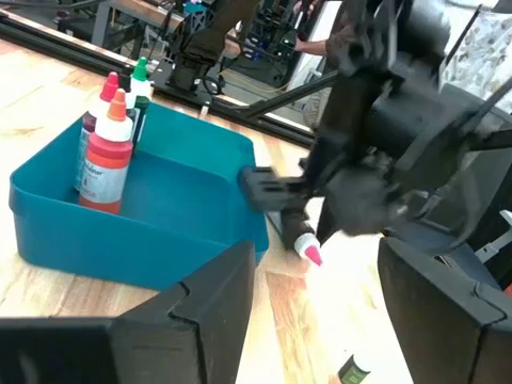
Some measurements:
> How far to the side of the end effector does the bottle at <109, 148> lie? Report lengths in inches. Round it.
For the bottle at <109, 148>: 6 inches left.
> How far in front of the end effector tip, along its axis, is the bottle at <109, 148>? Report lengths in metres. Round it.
0.19 metres along the approach axis.
